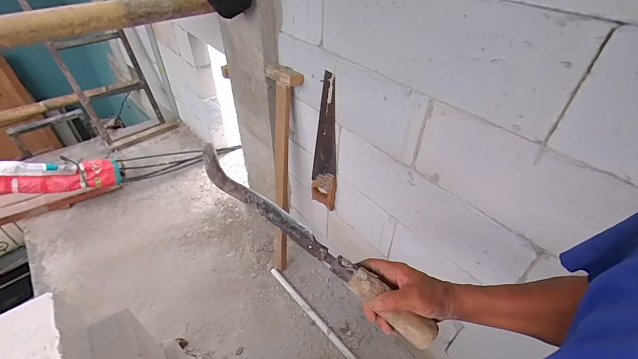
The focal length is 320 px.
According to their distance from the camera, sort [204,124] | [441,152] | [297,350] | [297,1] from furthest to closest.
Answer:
[204,124]
[297,350]
[297,1]
[441,152]

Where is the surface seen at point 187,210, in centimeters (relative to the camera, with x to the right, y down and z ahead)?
(-74.9, 17.6, 180.5)

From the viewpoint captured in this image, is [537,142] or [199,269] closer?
[537,142]

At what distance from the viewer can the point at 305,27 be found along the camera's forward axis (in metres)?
0.905

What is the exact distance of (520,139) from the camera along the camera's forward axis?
1.872ft

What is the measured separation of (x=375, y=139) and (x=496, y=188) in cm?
33.3

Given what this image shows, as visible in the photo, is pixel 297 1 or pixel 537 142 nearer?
pixel 537 142

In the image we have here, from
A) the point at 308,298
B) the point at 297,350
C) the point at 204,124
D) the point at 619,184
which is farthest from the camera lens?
the point at 204,124

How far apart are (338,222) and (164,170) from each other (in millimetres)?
1300

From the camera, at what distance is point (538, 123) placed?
0.536 metres

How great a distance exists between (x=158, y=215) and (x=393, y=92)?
148.7 centimetres

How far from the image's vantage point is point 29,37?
877 millimetres

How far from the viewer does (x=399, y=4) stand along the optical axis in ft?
2.111

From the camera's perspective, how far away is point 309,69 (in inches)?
38.70

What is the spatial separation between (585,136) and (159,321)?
4.962 feet

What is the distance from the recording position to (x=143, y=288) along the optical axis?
139.5 cm

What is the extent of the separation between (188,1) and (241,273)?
113.8cm

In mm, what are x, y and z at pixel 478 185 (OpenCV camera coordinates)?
(340, 13, 676)

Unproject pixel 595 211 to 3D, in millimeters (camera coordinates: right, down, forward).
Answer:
(460, 53, 526)

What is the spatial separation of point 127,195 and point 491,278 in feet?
6.154

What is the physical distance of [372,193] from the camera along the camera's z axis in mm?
989

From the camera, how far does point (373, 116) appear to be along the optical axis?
0.839 m
